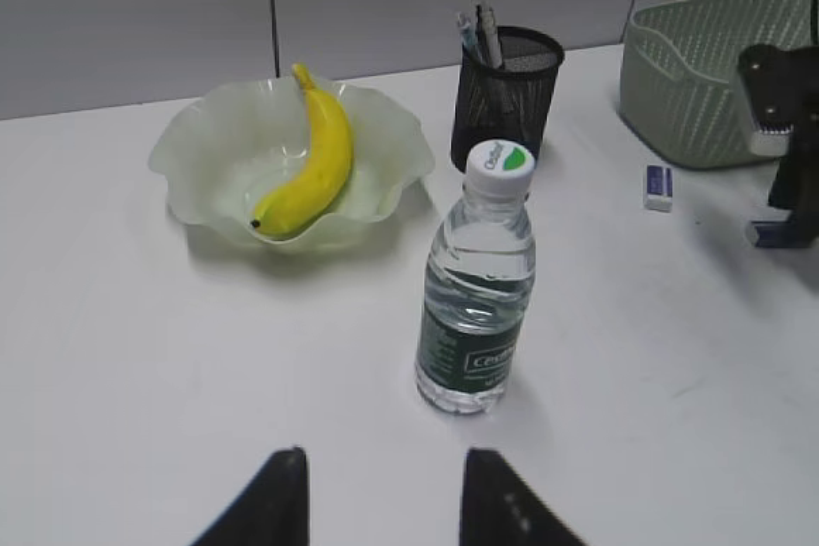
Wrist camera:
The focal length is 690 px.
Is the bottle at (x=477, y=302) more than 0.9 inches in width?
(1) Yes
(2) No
1
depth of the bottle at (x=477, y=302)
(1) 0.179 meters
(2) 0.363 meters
2
